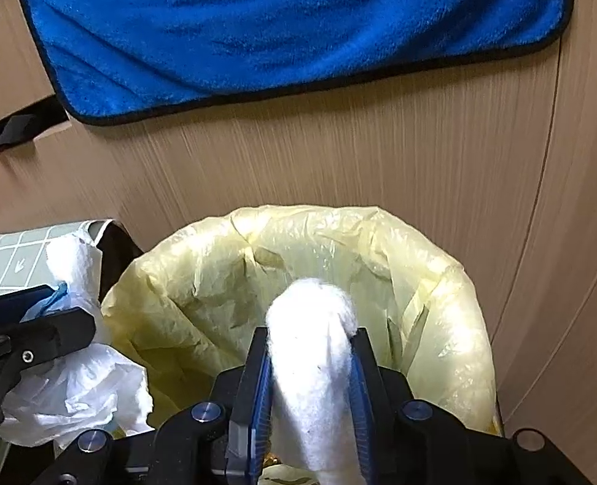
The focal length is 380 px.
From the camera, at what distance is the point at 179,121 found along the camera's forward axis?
247 mm

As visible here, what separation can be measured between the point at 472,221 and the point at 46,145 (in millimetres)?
367

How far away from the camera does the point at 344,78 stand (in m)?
0.21

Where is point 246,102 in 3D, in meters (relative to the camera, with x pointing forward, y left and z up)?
(0.236, 0.035, 0.092)

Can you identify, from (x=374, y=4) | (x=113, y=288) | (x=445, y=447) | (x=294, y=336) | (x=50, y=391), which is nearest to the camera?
(x=445, y=447)

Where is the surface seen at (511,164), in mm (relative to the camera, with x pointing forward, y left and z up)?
(249, -161, 59)

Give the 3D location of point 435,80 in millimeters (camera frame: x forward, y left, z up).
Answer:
(215, -87, 104)

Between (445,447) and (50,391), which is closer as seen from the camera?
(445,447)

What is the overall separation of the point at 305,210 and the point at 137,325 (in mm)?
131

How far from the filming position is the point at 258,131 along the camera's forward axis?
0.25 m

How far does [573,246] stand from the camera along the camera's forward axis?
0.914 ft

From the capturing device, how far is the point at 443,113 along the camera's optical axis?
9.04 inches

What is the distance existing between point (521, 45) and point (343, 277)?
0.623 feet

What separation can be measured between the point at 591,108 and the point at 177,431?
1.023ft

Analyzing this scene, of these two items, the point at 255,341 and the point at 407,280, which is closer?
the point at 255,341

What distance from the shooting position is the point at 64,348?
0.13m

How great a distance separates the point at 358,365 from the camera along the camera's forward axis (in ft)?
0.32

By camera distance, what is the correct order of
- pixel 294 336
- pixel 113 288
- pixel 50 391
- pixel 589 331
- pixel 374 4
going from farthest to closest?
pixel 589 331 > pixel 113 288 > pixel 374 4 > pixel 50 391 > pixel 294 336

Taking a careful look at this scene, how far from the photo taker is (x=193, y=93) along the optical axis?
223 mm

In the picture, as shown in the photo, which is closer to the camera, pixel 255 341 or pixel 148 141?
pixel 255 341

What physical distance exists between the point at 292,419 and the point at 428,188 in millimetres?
222

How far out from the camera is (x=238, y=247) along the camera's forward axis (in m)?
0.25

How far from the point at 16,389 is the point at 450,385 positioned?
0.614 feet
